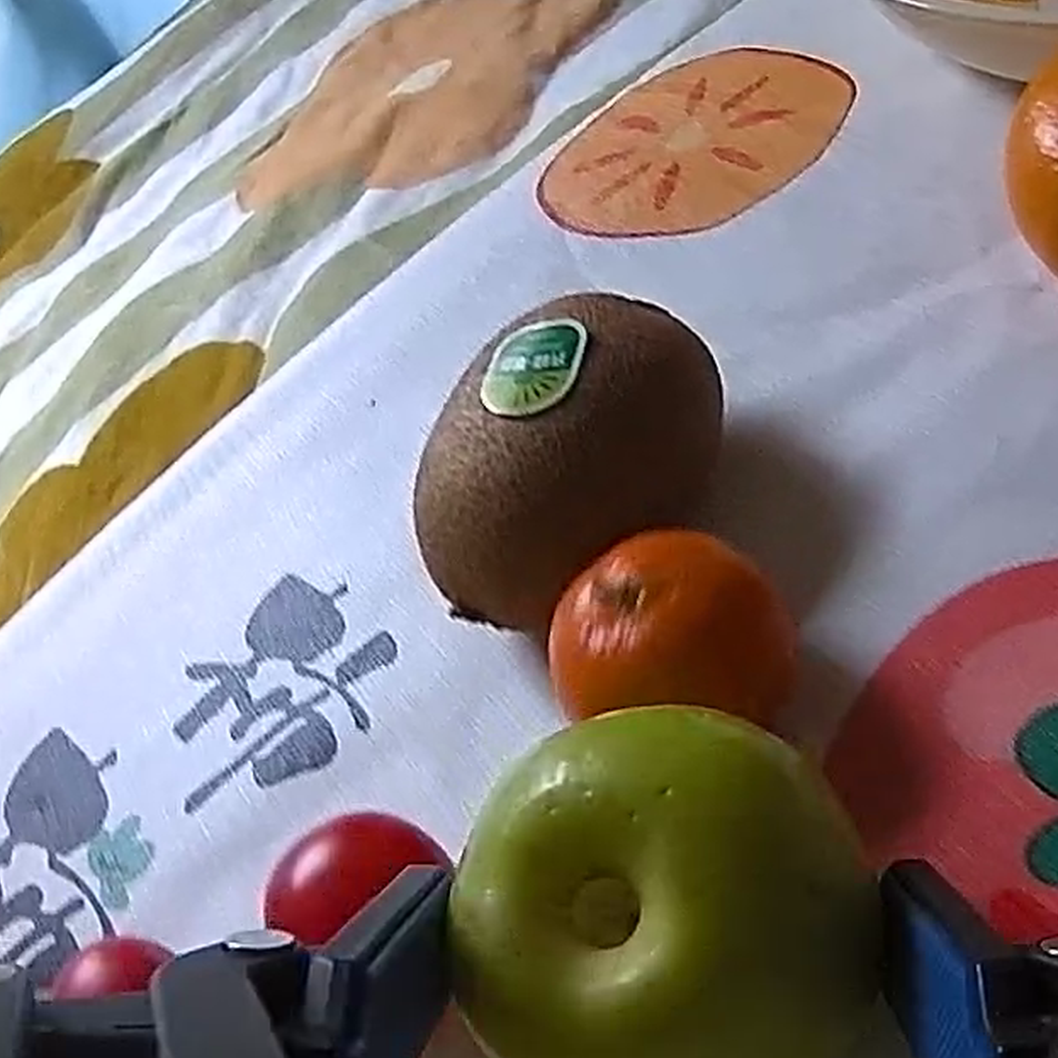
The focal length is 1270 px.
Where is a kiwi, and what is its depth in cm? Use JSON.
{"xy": [573, 437], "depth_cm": 20.5}
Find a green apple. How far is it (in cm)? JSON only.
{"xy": [668, 904], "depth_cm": 12.7}
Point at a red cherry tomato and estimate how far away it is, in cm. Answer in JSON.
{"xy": [337, 866], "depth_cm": 17.8}
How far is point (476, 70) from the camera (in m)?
0.78
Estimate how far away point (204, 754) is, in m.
0.24
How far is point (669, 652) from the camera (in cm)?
17.9
